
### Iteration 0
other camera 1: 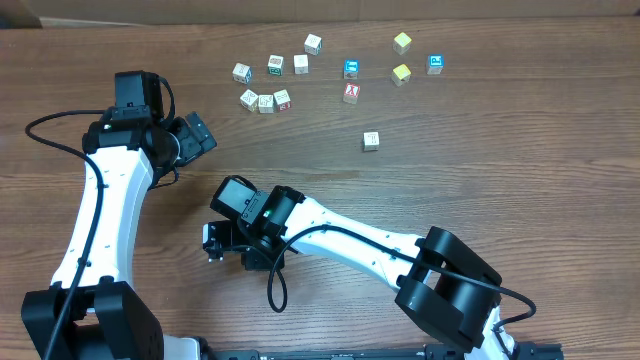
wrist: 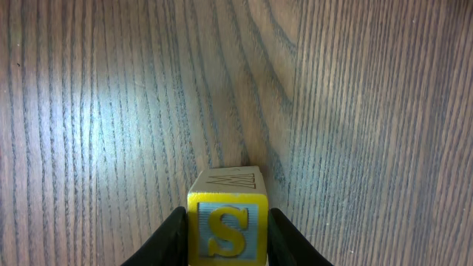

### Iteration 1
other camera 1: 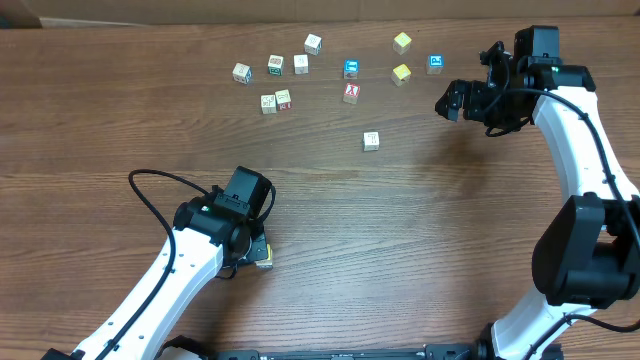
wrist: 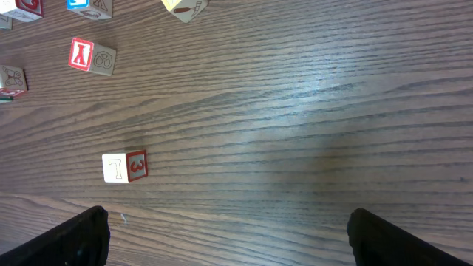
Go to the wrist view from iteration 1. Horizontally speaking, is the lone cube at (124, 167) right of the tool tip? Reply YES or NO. NO.
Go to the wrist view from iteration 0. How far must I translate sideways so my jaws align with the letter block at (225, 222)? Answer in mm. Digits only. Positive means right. -3
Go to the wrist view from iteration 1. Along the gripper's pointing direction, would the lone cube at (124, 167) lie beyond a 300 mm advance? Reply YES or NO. NO.
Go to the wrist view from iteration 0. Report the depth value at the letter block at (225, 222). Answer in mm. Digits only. 83
